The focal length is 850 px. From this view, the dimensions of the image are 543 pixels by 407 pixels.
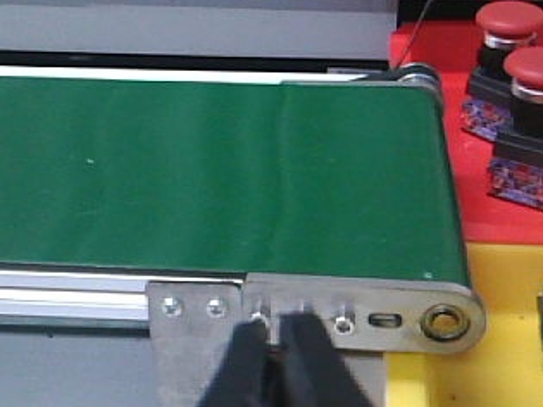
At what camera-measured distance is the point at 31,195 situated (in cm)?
33.3

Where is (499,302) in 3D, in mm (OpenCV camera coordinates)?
(99, 43, 372)

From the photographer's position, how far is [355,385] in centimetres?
9.4

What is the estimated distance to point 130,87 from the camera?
0.413m

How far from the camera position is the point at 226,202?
0.327m

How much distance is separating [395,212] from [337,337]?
5.6 cm

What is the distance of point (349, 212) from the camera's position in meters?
0.321

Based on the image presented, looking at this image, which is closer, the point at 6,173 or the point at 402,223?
the point at 402,223

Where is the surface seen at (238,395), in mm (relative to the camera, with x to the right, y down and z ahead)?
(-3, 20, 92)

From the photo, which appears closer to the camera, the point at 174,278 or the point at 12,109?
the point at 174,278

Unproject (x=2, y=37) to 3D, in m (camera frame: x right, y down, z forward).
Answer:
(-0.193, -0.119, 0.605)

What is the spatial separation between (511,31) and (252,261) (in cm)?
23.6

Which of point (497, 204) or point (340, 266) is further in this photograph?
point (497, 204)

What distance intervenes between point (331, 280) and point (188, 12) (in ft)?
1.109

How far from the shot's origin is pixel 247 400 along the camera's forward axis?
9.1 cm

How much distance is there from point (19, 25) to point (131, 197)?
1.041 ft

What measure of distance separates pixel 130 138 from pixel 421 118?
13.1cm

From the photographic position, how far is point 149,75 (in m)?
0.591

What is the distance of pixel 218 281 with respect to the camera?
0.951 feet

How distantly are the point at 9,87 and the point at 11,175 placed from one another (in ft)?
0.280

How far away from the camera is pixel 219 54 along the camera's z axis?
59.8 centimetres

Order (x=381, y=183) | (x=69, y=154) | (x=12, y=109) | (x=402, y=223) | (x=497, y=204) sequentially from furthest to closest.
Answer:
(x=497, y=204) → (x=12, y=109) → (x=69, y=154) → (x=381, y=183) → (x=402, y=223)

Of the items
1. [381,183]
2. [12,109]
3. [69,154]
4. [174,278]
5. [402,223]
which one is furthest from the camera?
[12,109]
